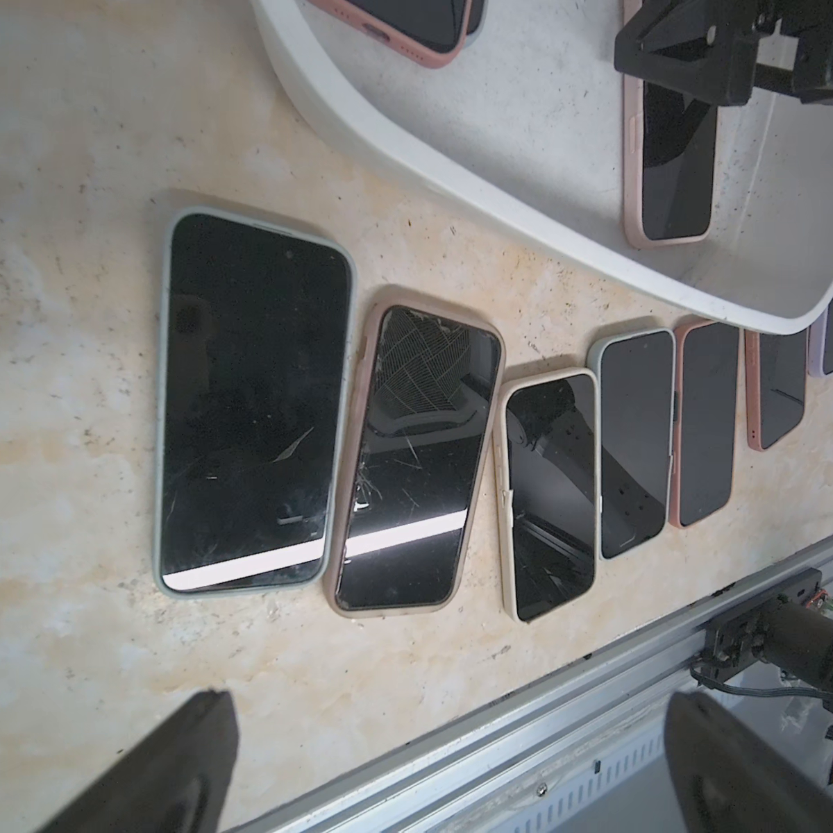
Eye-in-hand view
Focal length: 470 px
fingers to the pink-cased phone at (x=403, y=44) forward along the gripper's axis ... 17.5 centimetres
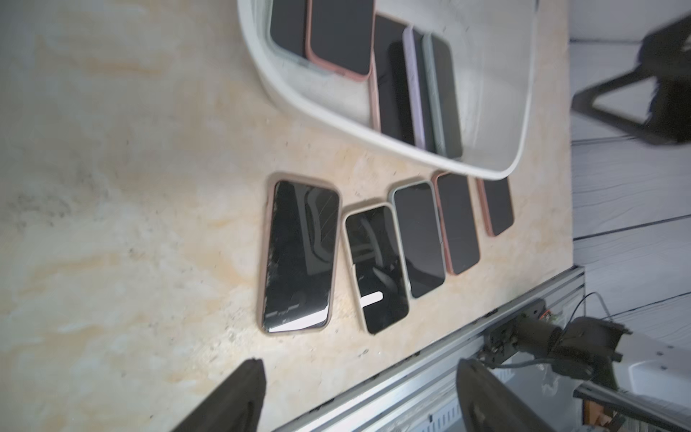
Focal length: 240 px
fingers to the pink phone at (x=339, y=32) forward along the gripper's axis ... 26.1 centimetres
